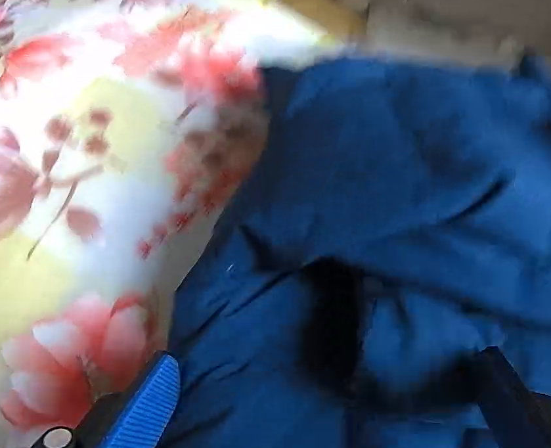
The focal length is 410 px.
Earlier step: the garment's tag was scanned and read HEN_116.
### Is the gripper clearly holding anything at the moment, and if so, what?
Can't tell; its tips are near cloth

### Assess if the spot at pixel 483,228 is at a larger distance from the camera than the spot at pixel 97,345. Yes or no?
No.

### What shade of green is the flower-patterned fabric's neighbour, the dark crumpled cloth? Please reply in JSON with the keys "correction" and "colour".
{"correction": "The dark crumpled cloth is not green", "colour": "navy blue"}

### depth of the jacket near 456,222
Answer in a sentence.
The distance between the camera and the jacket near 456,222 comes out to 107mm.

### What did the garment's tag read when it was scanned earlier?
The tag read HEN_116.

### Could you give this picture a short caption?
Crumpled garment on floral fabric

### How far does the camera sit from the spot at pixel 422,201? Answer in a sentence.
The camera sees the spot at pixel 422,201 at a depth of 109mm.

